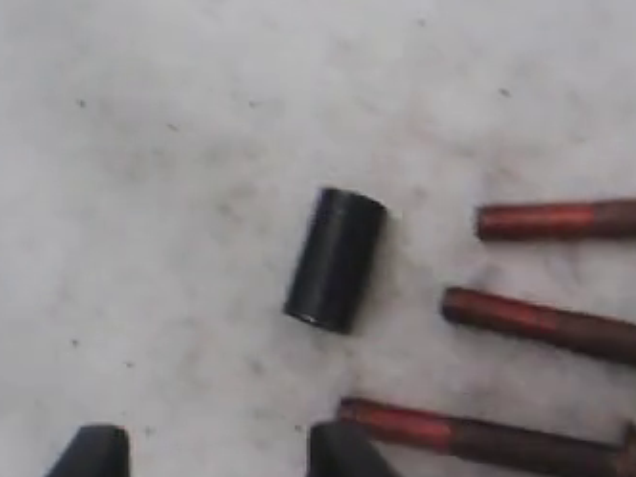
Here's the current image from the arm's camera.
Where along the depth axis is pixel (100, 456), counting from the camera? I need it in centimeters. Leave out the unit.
10.2

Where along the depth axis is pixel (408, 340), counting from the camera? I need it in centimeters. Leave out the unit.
23.8

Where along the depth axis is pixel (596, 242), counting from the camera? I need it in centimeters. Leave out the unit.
23.7

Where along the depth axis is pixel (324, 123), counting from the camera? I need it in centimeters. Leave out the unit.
24.9

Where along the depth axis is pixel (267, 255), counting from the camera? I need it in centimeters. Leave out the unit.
24.5

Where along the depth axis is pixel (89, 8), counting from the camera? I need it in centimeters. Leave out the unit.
26.2

